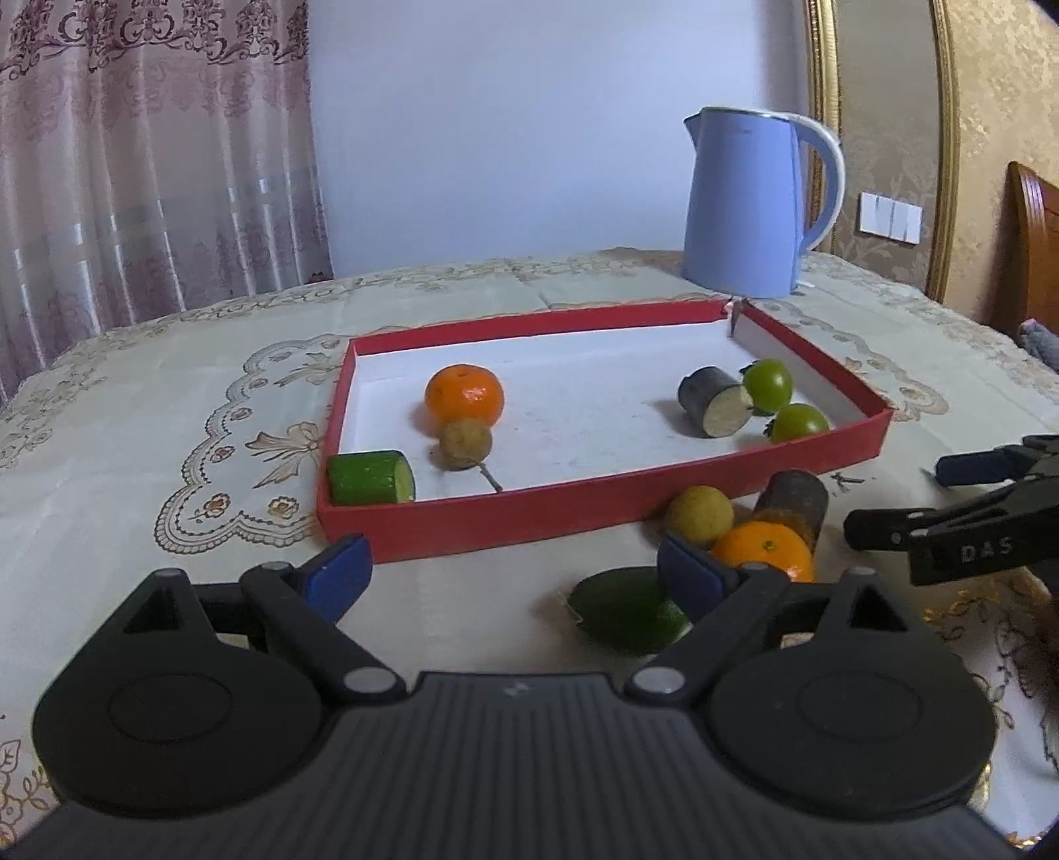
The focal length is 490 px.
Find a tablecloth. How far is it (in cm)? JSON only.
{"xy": [133, 423], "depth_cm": 30.5}
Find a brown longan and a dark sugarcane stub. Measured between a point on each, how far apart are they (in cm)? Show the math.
Brown longan: at (464, 443), depth ≈ 24.0 cm
Dark sugarcane stub: at (798, 499), depth ≈ 17.6 cm
Difference in the image plane ≈ 14.1 cm
Depth difference = 24.0 − 17.6 = 6.4 cm
Straight-line distance = √(difference in the image plane² + depth difference²) = √(14.1² + 6.4²) = 15.5 cm
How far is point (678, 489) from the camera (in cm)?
20.6
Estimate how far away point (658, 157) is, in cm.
98.8
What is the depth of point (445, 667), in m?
0.154
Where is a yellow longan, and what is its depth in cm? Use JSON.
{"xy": [697, 516], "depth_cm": 18.9}
